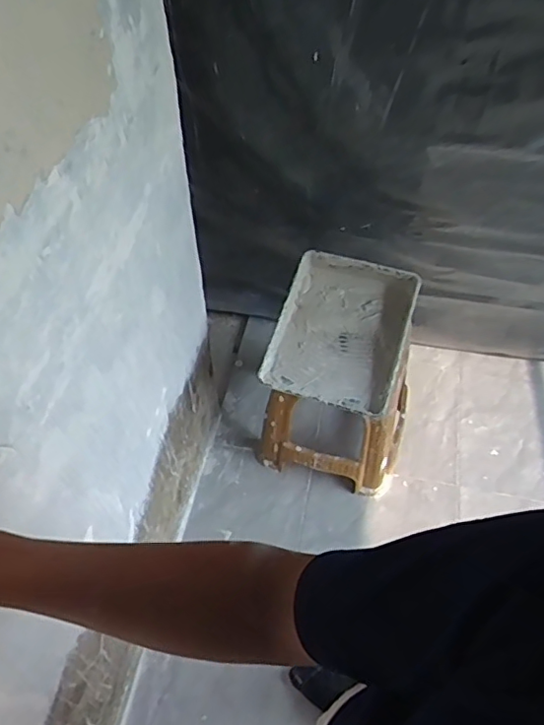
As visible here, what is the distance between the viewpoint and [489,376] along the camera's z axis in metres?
1.565

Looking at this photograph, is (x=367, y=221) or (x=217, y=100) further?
(x=367, y=221)

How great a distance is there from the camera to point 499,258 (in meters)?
1.237

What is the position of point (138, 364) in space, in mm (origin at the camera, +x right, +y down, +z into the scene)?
(-220, 4, 934)

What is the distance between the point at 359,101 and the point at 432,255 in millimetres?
431

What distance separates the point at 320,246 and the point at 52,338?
856 mm

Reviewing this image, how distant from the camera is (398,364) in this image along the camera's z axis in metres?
1.137

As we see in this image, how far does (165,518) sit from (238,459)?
11.72 inches

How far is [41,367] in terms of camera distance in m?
0.631

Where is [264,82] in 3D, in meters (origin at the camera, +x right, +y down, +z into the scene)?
(-0.013, -0.504, 1.020)

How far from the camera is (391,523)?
1391 millimetres

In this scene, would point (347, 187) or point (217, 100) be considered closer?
point (217, 100)

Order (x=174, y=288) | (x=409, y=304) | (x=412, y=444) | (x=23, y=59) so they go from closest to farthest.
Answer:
(x=23, y=59) → (x=174, y=288) → (x=409, y=304) → (x=412, y=444)

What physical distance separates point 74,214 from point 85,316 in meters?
0.129

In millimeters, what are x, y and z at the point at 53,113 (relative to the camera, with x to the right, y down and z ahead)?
(-221, -252, 574)

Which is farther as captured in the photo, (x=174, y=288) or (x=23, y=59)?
(x=174, y=288)

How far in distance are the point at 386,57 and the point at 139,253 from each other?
1.654ft

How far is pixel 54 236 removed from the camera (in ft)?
2.027

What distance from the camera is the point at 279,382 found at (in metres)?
1.167

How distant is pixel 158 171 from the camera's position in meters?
0.861

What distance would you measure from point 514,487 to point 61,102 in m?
1.303

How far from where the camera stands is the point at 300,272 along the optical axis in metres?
1.274

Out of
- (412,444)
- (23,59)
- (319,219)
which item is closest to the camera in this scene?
(23,59)
